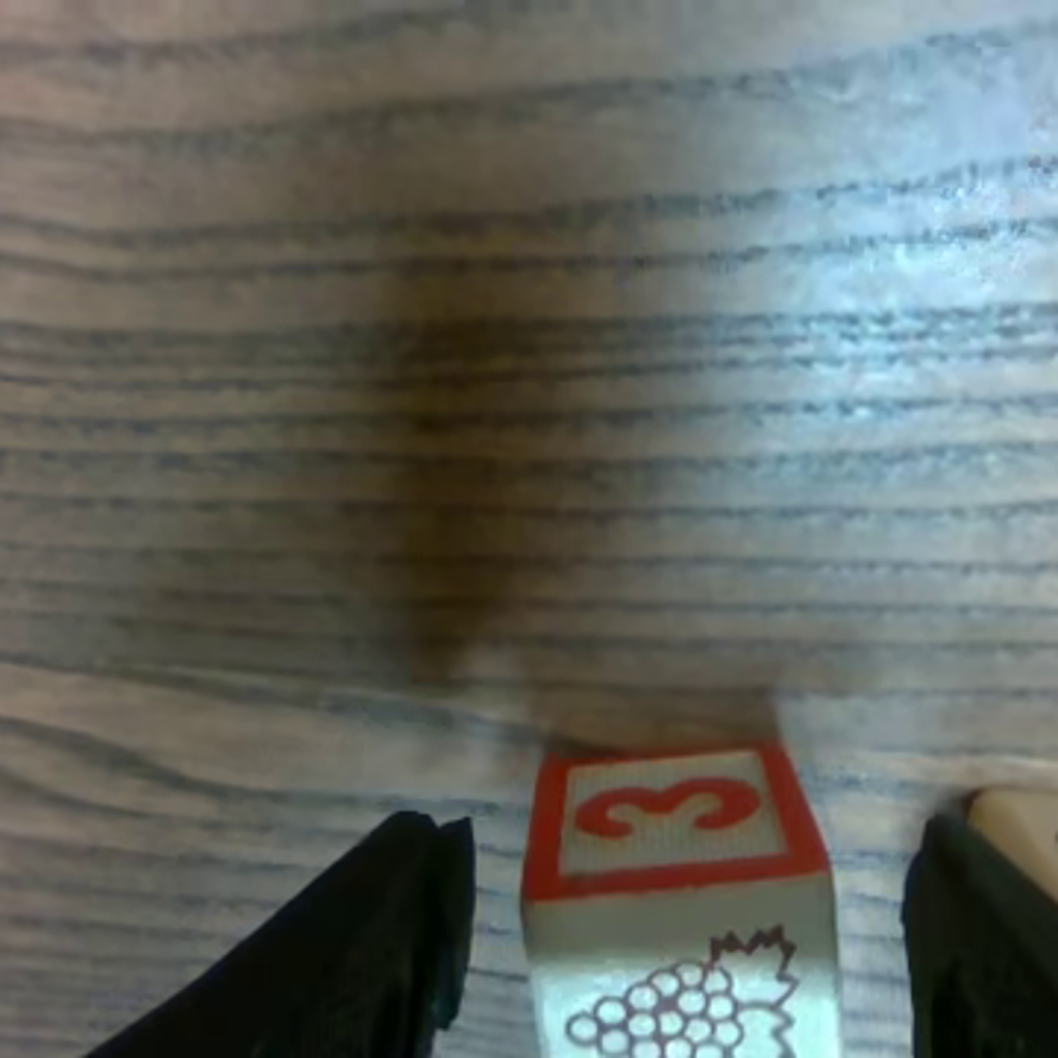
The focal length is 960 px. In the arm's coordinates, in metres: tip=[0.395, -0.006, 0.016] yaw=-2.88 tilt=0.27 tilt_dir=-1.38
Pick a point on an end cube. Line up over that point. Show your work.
End cube: at (674, 839)
Spot straight below the gripper: (646, 870)
Gap right in the image ≈ 0.003 m
Gap up in the image ≈ 0.002 m
Image right, in the arm's axes = (cos(yaw), sin(yaw)) = (cos(-2.88), sin(-2.88)) = (-0.966, -0.259)
Image up, in the arm's axes = (-sin(yaw), cos(yaw)) = (0.259, -0.966)
Move = gap right · image right + gap up · image up = 0.003 · (-0.966, -0.259) + 0.002 · (0.259, -0.966) = (-0.002, -0.003) m
Target = tip + move = (0.395, -0.006) + (-0.002, -0.003) = (0.393, -0.009) m
Length of the move = √((-0.002)² + (-0.003)²) = 0.004 m
Already lined up (within 0.02 m)? 0.004 < 0.02, so yes
